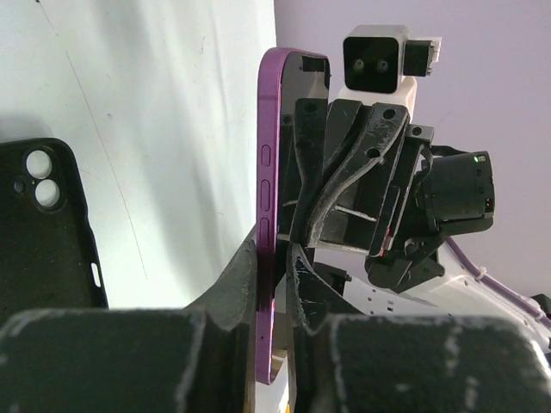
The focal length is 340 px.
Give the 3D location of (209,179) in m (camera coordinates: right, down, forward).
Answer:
(-0.075, -0.031, 0.391)

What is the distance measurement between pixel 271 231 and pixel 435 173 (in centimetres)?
21.3

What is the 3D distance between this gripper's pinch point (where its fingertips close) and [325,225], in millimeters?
48

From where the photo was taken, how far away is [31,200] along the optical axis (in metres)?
0.19

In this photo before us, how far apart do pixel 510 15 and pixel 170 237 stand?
583 mm

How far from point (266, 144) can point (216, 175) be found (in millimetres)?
309

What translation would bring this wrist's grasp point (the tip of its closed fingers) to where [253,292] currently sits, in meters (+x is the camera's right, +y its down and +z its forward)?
(-0.004, 0.006, -0.055)

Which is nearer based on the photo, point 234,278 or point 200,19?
point 234,278

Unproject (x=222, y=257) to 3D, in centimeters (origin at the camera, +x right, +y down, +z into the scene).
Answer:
(-6.9, 6.8, 44.7)

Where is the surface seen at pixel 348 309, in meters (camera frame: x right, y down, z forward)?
(0.017, 0.024, 0.079)

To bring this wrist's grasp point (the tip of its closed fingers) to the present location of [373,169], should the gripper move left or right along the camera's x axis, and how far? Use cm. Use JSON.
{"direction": "right", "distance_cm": 6.5}

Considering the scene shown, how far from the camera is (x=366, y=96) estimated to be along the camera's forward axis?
260 millimetres

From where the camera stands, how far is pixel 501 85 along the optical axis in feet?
1.79

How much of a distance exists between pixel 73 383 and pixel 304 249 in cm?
13.9

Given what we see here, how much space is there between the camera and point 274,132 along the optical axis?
103 millimetres

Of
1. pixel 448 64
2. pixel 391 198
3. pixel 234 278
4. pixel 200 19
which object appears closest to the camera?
pixel 234 278

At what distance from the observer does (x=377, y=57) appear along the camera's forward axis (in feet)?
0.79

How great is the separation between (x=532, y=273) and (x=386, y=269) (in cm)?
53.5

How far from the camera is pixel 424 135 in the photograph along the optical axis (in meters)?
0.22

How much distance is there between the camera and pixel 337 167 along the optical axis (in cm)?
20.5

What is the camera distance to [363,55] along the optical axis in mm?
247

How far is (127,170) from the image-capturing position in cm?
26.5

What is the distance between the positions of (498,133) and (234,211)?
0.48 metres

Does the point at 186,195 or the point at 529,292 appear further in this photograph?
the point at 529,292

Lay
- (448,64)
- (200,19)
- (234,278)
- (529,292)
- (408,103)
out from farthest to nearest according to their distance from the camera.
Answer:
(529,292) → (448,64) → (200,19) → (408,103) → (234,278)

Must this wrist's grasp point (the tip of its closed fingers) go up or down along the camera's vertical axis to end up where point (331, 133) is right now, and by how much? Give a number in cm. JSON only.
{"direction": "up", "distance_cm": 6.6}

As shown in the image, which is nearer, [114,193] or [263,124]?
[263,124]
